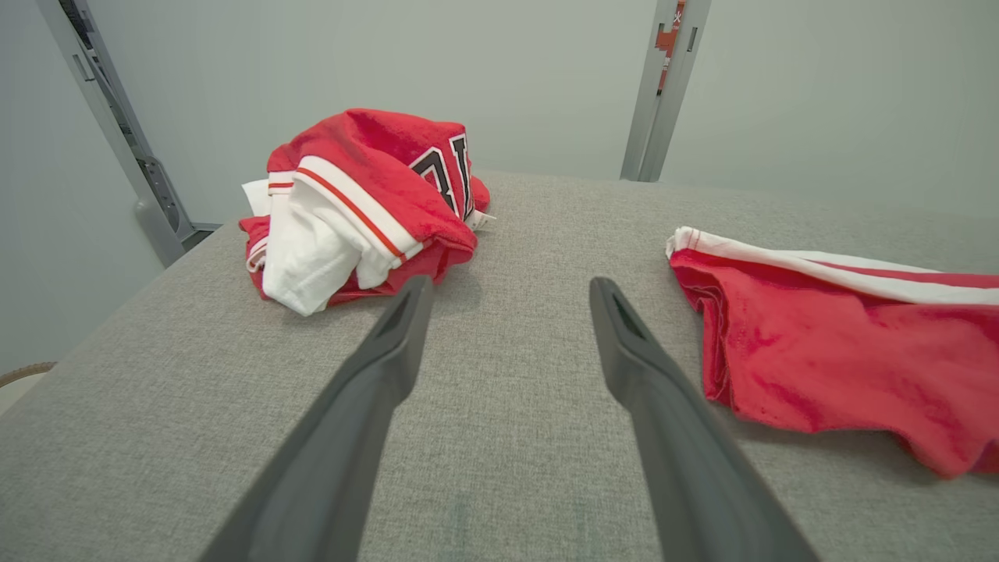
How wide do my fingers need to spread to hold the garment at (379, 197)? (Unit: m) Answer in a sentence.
To fit around the garment at (379, 197), the fingers should spread 0.107 m.
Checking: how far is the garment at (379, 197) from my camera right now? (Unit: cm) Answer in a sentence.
The range from the camera to the garment at (379, 197) is 20.7 cm.
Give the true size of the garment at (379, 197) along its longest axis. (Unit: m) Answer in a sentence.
The longest visible dimension of the garment at (379, 197) is 0.157 m.
